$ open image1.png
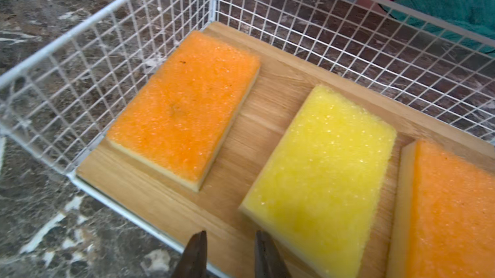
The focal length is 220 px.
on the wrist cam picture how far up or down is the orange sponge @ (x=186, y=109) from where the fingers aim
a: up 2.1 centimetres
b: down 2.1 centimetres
a
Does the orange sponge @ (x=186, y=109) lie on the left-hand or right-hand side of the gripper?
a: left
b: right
a
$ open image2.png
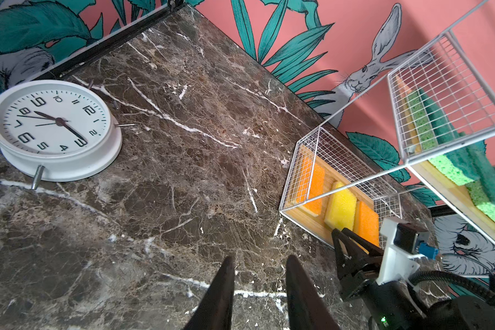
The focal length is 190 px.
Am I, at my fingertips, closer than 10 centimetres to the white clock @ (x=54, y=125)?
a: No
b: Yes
a
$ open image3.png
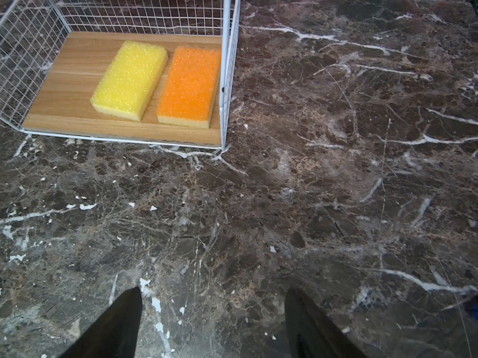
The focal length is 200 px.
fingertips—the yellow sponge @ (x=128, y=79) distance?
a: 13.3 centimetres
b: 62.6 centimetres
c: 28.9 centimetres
c
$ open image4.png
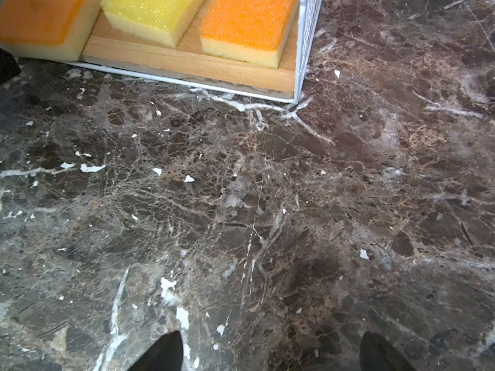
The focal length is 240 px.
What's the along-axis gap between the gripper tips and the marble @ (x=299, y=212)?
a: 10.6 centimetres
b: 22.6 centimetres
a
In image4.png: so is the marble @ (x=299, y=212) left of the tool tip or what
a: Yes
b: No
b
